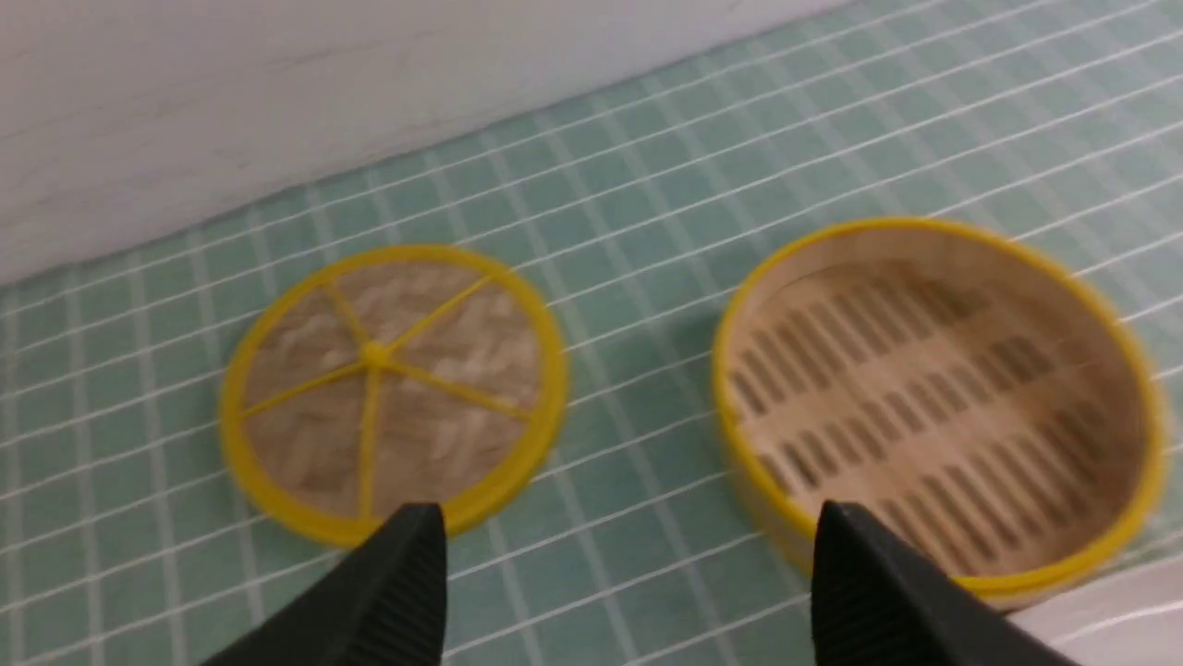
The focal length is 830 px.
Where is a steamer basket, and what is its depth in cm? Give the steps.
Location: (396, 387)
Edge pixels: (221, 416), (565, 373)
Span in the image = sqrt((565 - 221)**2 + (416 - 373)**2) = 347 px
True span ~ 21.0 cm
Depth = focal length * true span / span in the image = 830 * 21.0 / 347 = 50.2 cm
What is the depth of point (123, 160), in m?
0.581
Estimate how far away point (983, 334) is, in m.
0.493
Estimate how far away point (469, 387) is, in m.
0.510
